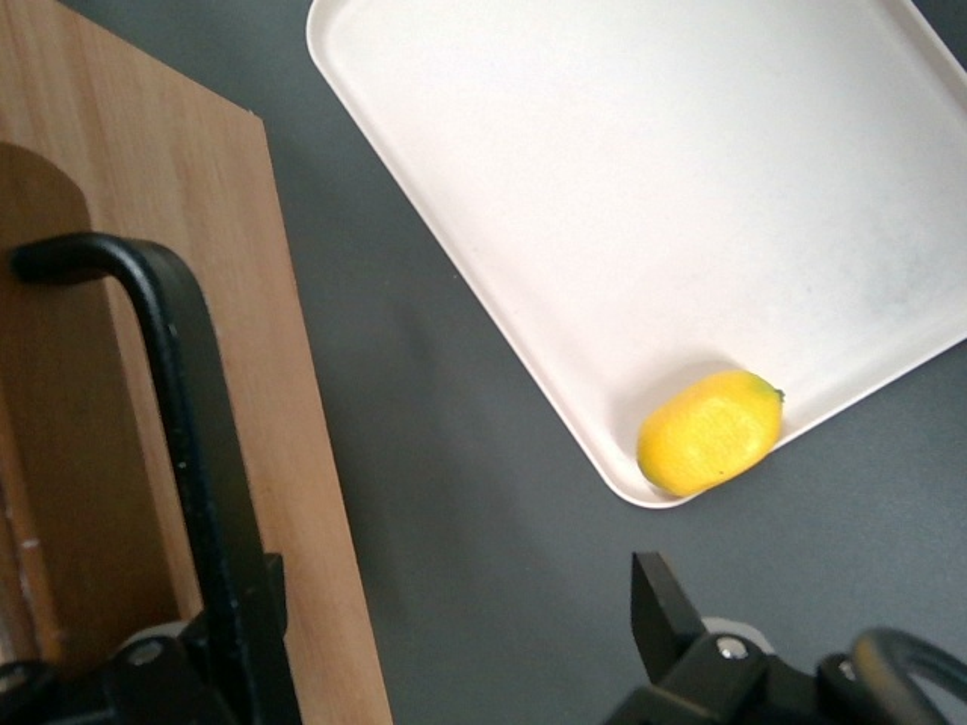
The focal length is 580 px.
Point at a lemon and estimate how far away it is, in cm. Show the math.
Position in the image: (716, 429)
Edge pixels: (644, 472), (779, 391)
Apparent span = √((779 − 644)² + (472 − 391)²) = 157 px
True span ≈ 8.2 cm
Depth = focal length × true span ÷ apparent span = 580 × 8.2 ÷ 157 = 30.3 cm
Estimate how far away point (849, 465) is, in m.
0.330
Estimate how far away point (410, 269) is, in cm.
38.0
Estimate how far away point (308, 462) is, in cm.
21.1
